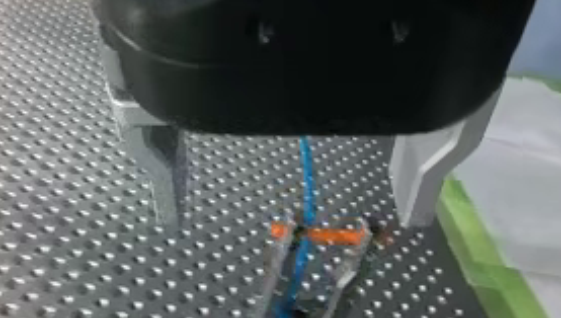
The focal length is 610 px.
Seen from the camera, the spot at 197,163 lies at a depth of 50 centimeters.
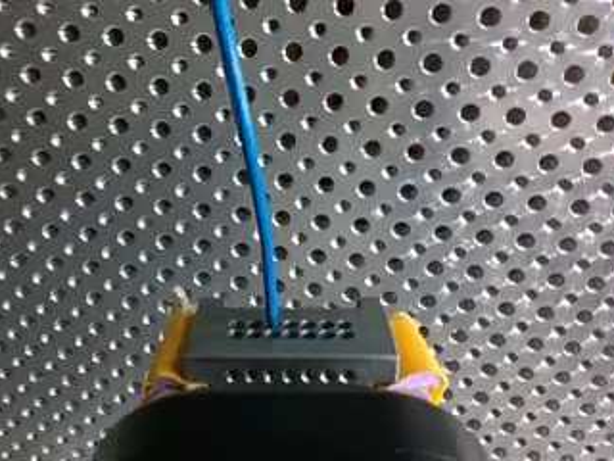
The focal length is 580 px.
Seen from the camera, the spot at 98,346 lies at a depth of 33 centimeters.
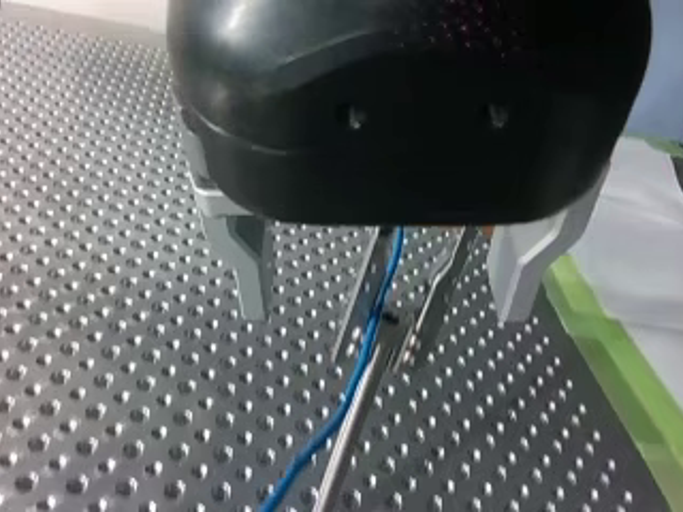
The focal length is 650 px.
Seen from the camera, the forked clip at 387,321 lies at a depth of 21 centimeters.
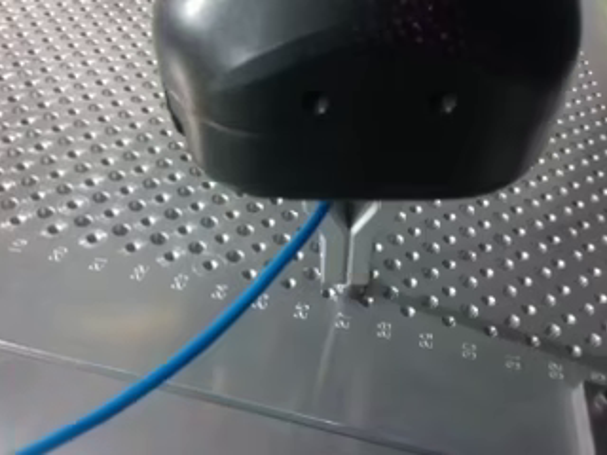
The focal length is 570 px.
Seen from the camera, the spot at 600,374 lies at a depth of 27 centimeters.
